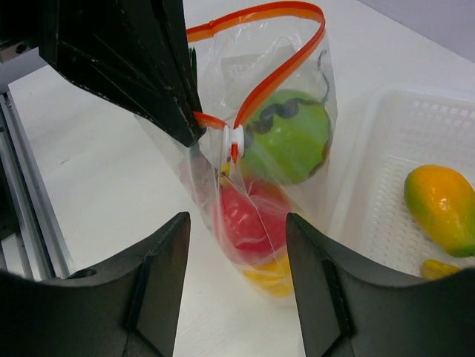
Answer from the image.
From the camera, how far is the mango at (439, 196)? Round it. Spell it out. thirty-one centimetres
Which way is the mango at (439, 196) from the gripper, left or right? right
